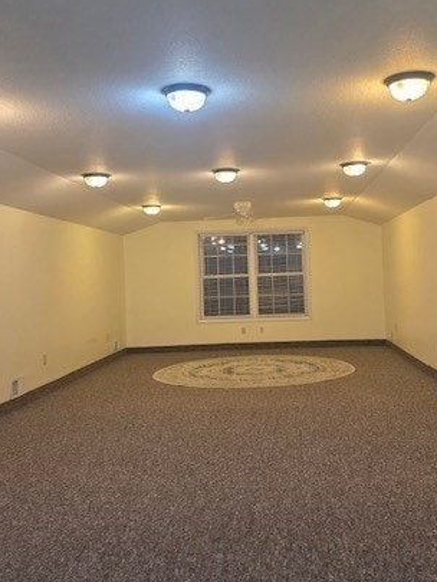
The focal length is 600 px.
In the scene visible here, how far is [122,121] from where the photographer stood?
4152 mm

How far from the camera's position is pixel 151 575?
2.89m

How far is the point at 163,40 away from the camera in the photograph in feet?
9.05

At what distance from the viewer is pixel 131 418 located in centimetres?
620

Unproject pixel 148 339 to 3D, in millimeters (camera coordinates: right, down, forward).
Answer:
(-1297, 906, 11512)

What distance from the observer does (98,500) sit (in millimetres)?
3906

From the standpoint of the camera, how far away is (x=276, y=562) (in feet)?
9.60

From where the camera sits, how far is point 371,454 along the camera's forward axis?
179 inches

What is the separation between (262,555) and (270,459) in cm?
155

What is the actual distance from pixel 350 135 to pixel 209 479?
9.21ft

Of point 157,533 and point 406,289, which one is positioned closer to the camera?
point 157,533

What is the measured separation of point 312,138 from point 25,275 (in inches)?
155

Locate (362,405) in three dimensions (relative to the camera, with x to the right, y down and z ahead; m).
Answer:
(1.50, 1.18, 6.24)

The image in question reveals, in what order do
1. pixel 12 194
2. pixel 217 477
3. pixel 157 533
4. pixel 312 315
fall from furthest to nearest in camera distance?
pixel 312 315
pixel 12 194
pixel 217 477
pixel 157 533

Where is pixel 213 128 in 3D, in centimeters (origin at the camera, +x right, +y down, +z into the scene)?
(-4, -120, 443)

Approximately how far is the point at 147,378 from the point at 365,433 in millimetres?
4126

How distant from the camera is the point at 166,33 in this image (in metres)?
2.68

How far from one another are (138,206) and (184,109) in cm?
545

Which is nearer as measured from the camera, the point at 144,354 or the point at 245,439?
the point at 245,439

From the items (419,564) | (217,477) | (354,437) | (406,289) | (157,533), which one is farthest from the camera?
(406,289)

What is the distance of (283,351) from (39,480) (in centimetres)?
688

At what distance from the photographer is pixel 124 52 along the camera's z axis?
290 centimetres
